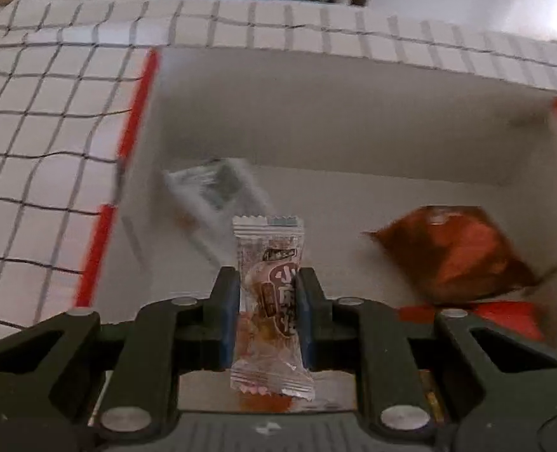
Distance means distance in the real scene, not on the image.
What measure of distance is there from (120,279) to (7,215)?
0.459 ft

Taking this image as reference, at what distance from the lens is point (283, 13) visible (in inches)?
17.24

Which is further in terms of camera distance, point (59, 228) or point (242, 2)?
point (242, 2)

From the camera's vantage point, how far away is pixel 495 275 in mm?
246

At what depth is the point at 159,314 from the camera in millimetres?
97

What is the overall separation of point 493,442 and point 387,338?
35mm

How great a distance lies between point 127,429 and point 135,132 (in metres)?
0.19

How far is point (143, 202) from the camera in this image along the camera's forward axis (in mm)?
260

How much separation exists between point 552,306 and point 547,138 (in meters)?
0.11

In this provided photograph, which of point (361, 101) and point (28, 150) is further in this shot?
point (28, 150)

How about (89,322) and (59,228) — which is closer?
(89,322)

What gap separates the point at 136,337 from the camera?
0.09 meters

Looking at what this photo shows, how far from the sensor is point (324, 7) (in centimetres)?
44.9

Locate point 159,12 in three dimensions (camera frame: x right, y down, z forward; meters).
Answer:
(-0.117, -0.207, 0.421)

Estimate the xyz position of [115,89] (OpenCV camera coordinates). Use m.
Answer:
(-0.136, -0.112, 0.369)

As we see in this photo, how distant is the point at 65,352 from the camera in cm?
7.8

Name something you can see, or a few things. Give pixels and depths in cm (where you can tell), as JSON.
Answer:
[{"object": "white box", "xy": [335, 117], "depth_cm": 29.8}, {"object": "small clear-wrapped candy", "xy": [272, 288]}]

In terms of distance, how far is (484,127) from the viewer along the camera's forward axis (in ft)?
0.97
